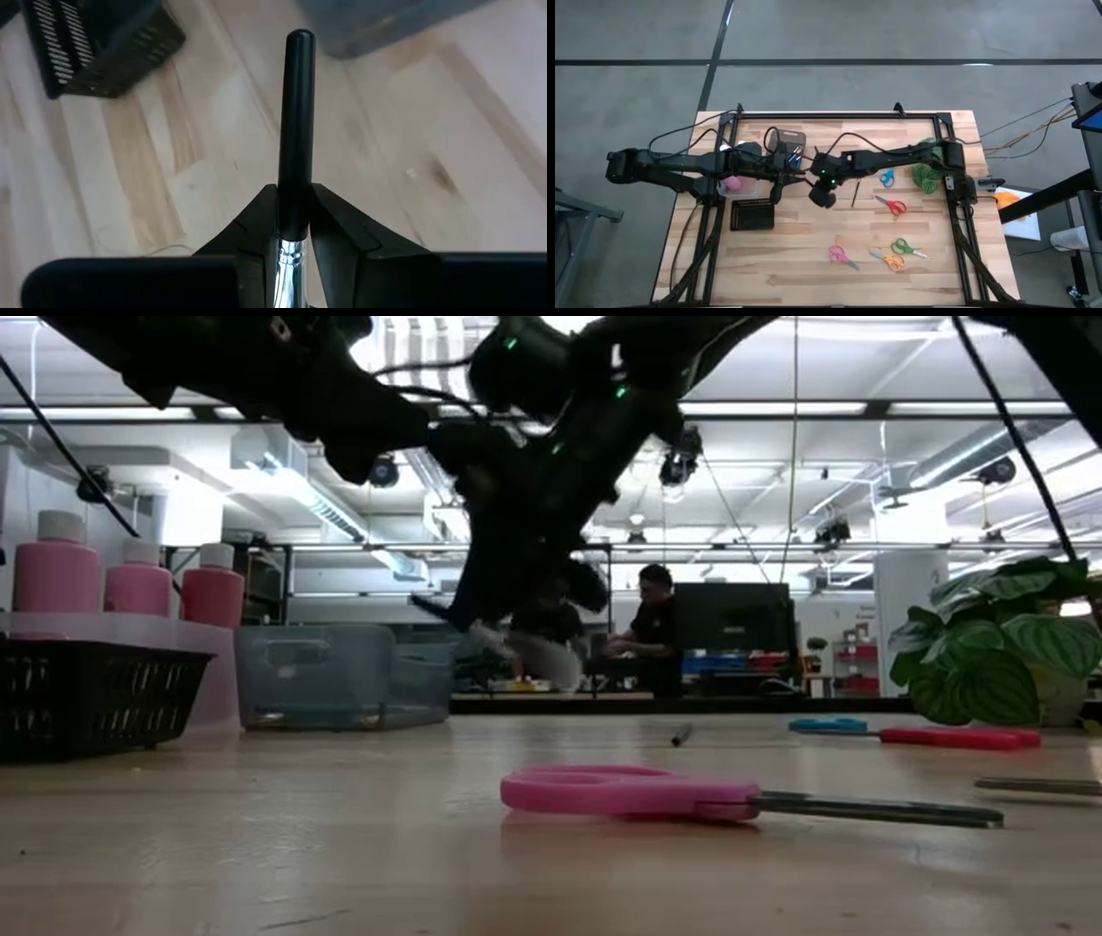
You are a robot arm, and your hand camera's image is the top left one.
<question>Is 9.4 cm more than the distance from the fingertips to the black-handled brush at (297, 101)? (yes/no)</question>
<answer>Yes</answer>
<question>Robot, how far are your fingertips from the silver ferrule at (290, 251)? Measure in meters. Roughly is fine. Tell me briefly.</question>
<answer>The silver ferrule at (290, 251) lies roughly 0.02 m from the fingertips.</answer>
